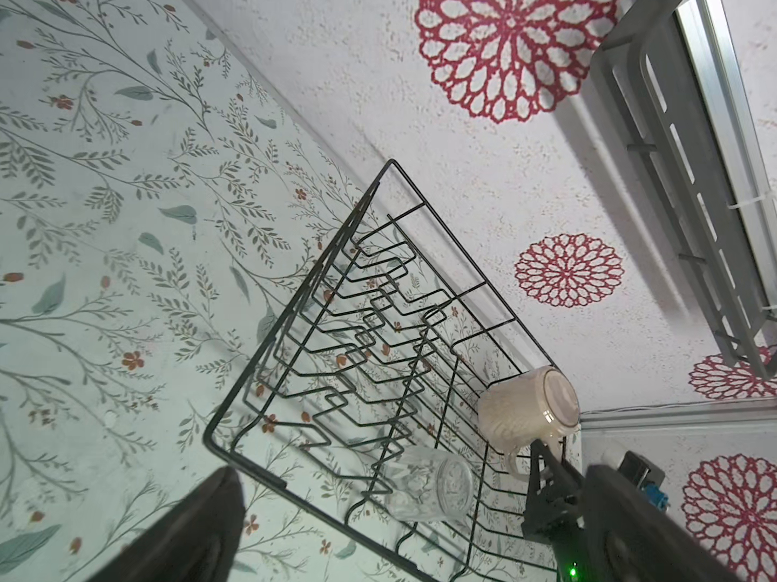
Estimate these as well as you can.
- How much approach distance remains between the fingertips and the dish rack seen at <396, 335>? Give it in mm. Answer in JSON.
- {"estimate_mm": 365}
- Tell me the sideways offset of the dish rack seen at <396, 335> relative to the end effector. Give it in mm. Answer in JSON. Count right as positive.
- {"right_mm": -25}
